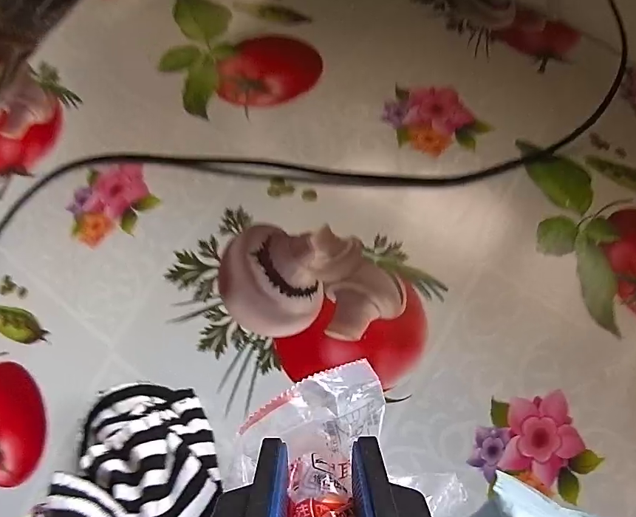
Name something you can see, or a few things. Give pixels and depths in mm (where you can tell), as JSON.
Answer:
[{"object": "clear plastic packet", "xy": [337, 407]}, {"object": "striped sock", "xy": [145, 461], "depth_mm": 132}]

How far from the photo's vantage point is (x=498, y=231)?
8.19 inches

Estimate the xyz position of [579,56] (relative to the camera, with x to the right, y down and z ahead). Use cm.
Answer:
(17.9, -14.9, 25.7)

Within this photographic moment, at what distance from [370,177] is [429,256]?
5.1 cm

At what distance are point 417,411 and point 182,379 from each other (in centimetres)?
10.3

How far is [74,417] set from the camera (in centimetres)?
18.7

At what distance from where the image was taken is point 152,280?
0.21 metres

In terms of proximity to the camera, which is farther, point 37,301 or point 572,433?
point 37,301

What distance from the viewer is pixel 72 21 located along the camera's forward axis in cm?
23.2

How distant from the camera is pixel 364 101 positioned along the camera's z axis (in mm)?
249

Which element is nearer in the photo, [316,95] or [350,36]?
[316,95]

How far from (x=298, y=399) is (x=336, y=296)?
0.239ft

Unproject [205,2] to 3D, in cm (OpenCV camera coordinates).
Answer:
(-7.6, -18.3, 27.7)

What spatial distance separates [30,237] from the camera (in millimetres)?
233

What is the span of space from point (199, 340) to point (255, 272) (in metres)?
0.04

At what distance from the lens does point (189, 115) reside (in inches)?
10.06

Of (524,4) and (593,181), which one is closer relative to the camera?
(593,181)

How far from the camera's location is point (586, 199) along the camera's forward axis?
21.3 centimetres
